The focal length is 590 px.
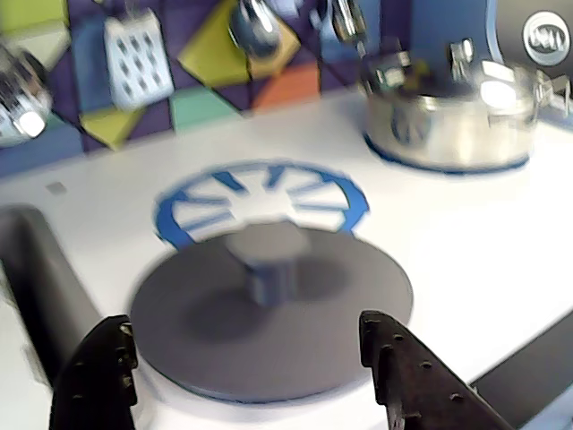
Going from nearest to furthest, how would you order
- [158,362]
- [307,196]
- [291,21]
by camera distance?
[158,362]
[307,196]
[291,21]

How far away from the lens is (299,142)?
13.12 inches

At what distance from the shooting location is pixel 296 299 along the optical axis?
0.189m

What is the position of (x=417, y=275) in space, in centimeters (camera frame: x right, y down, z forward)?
(4.0, 2.3, 21.0)

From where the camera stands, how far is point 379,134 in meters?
0.309

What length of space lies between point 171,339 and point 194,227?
0.081m

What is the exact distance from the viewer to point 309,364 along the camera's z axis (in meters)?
0.163

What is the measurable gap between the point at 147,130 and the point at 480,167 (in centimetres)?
19.6

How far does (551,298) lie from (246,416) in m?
0.111

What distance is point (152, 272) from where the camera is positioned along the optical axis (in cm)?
21.0

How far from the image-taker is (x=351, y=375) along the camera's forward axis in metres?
0.160

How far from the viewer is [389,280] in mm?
202

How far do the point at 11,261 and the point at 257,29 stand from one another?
18.9 centimetres

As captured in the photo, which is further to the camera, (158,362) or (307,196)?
(307,196)

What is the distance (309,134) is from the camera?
0.344m

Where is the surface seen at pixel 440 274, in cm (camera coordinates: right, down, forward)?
(4.8, 2.3, 21.0)

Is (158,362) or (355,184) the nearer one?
(158,362)
